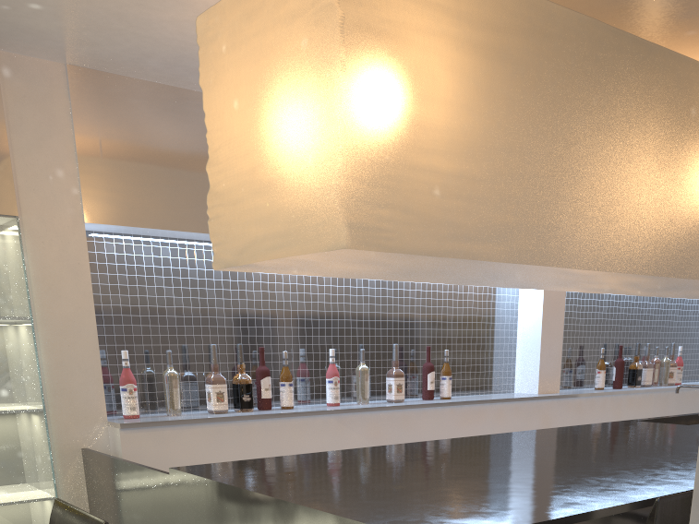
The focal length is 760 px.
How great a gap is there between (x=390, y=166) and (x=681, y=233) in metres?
0.83

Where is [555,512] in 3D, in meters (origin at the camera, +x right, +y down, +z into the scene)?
(0.30, 0.34, 1.07)

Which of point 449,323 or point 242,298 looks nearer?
point 242,298

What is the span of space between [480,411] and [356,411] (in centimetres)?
56

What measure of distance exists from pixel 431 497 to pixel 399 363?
161cm

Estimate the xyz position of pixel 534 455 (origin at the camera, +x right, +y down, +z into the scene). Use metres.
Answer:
(0.41, 0.40, 1.68)

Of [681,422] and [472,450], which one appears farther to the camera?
[681,422]

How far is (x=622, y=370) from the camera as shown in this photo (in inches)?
133

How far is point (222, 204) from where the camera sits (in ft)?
5.20

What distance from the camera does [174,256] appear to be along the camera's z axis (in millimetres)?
2352

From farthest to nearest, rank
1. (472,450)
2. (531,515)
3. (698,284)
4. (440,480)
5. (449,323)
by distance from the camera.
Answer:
(449,323)
(698,284)
(472,450)
(440,480)
(531,515)

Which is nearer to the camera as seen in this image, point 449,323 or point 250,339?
point 250,339

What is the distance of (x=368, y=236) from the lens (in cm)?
130

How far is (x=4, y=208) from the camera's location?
77.7 inches

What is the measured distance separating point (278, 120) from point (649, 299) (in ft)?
9.03

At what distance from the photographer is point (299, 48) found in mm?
1385

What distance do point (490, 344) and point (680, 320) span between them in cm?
133

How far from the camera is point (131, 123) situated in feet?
7.18

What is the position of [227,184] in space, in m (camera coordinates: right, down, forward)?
(-0.22, -0.12, 1.57)

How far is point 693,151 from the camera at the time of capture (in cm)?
184

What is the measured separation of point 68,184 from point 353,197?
104cm

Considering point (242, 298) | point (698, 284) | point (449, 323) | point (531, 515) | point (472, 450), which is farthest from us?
point (449, 323)

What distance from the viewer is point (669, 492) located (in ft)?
3.99
